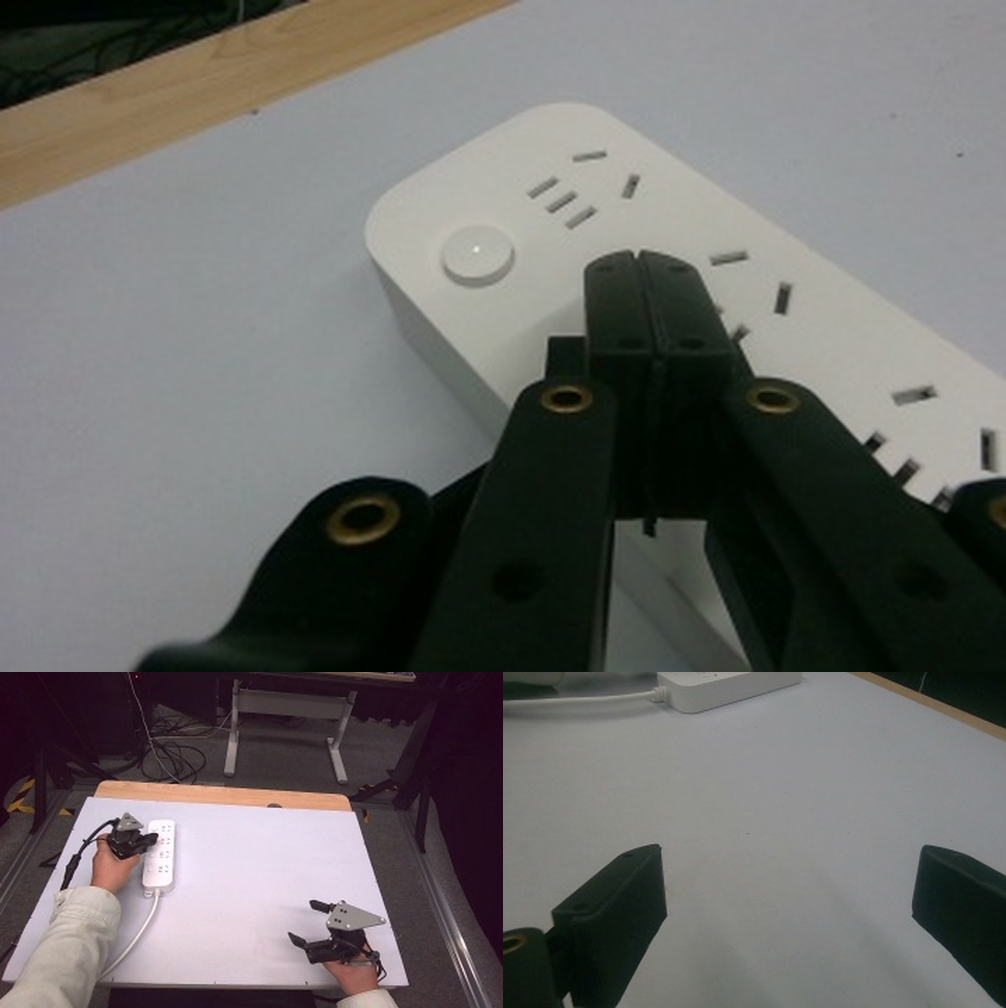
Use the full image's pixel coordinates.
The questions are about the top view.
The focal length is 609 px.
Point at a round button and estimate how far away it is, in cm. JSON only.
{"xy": [476, 256], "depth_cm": 12.2}
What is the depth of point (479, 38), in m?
0.227
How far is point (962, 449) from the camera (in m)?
0.098
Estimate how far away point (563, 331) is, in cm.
11.3
